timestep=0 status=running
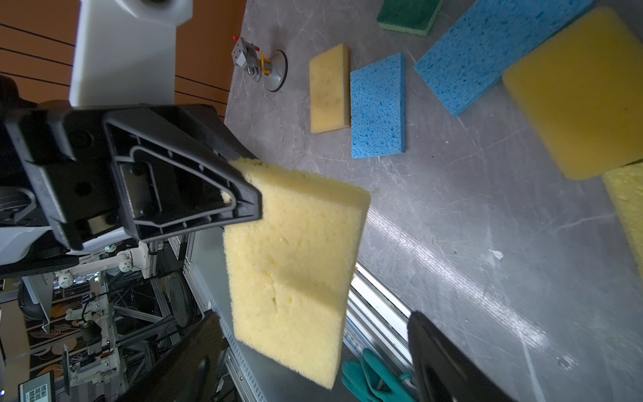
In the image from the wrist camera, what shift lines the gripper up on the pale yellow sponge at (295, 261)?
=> Left by 0.3 in, up by 0.6 in.
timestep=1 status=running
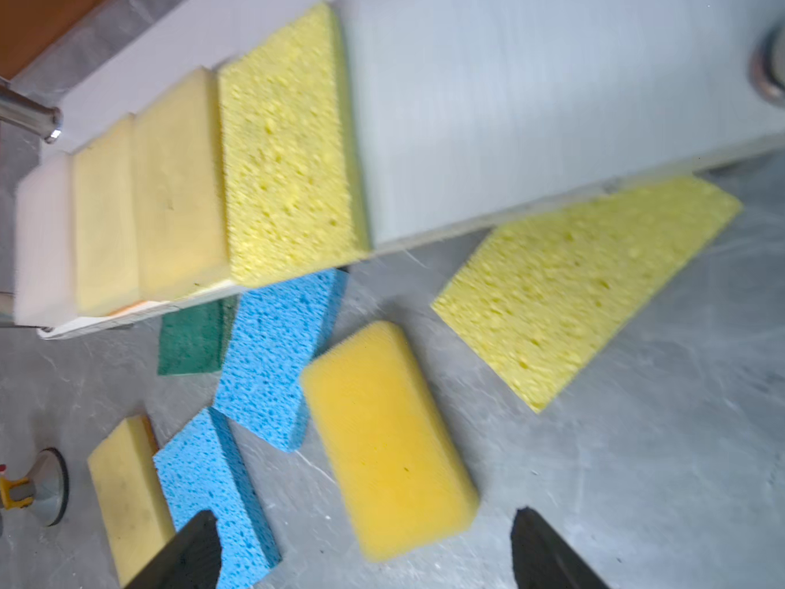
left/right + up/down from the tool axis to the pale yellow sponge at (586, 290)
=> Right by 4.3 in, up by 0.4 in.
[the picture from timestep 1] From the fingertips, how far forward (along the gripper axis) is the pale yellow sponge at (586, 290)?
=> 4.2 in.
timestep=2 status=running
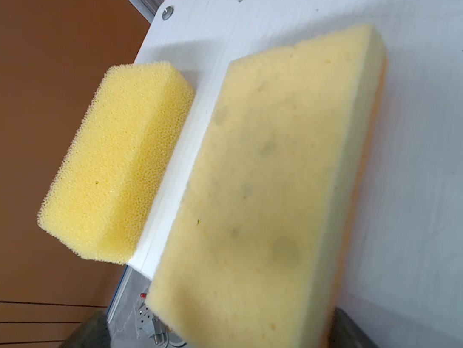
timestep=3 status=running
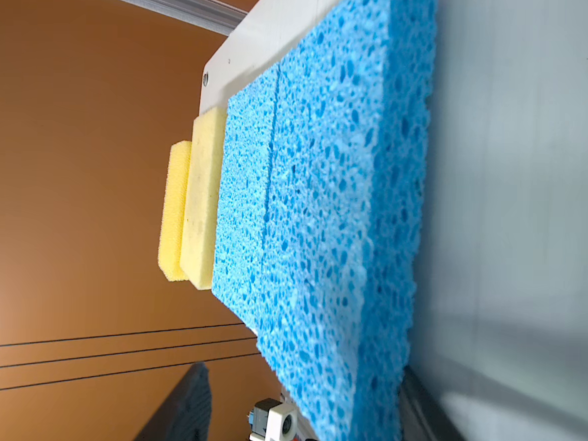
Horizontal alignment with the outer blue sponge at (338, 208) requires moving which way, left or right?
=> Right.
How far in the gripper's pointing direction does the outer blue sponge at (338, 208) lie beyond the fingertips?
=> 1.0 in.
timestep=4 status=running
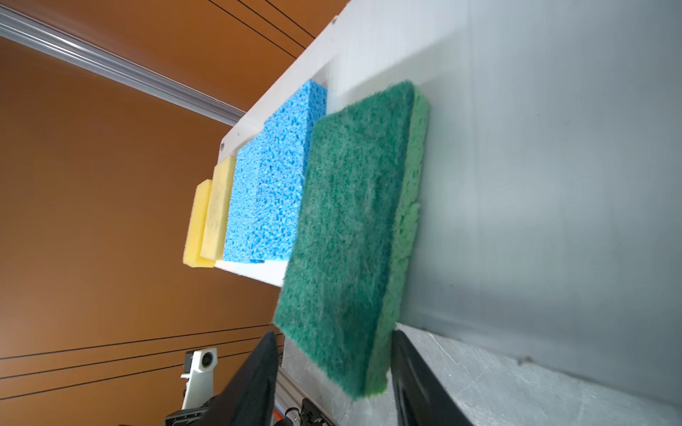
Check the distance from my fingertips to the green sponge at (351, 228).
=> 1.7 in.
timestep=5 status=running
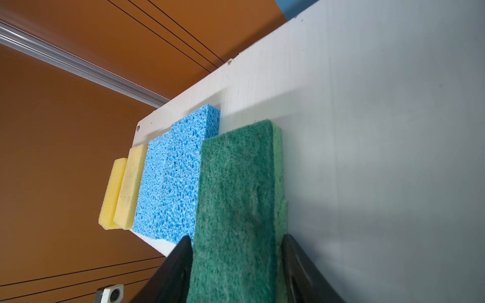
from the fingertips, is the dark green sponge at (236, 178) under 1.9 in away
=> Yes.
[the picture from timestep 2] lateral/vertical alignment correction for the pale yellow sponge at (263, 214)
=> Right by 0.7 in, up by 1.0 in.
